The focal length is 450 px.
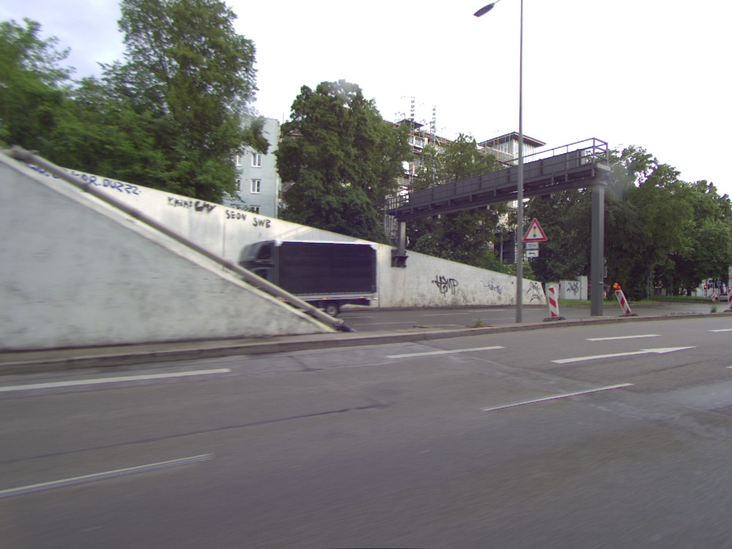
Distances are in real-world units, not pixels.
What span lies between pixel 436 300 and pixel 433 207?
275 inches

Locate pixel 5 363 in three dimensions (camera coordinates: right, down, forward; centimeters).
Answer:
(-531, 127, 683)

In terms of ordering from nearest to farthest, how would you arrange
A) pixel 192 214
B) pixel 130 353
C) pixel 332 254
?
pixel 130 353, pixel 332 254, pixel 192 214

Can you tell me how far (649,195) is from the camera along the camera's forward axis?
132 feet

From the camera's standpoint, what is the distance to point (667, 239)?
40.0m

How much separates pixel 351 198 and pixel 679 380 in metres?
22.5

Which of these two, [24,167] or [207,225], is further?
[207,225]

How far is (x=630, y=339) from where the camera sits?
10752 mm

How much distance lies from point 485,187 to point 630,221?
2665cm

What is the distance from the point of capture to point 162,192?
2106 cm

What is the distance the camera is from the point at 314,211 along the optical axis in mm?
29508

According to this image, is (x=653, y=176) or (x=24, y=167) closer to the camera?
(x=24, y=167)

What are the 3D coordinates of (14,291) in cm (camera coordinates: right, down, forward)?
(-593, 27, 784)

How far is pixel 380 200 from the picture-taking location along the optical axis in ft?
112

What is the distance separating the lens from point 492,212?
33.2 m

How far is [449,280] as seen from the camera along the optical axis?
2981 cm

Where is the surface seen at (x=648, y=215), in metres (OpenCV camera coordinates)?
(24.76, -4.95, 38.54)

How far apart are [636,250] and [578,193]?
856cm

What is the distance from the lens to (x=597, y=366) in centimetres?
752

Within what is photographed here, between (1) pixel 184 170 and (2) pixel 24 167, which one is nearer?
(2) pixel 24 167

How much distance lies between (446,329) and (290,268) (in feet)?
31.5

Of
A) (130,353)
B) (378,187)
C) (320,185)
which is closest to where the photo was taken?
(130,353)

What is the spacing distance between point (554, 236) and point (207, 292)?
3836 centimetres
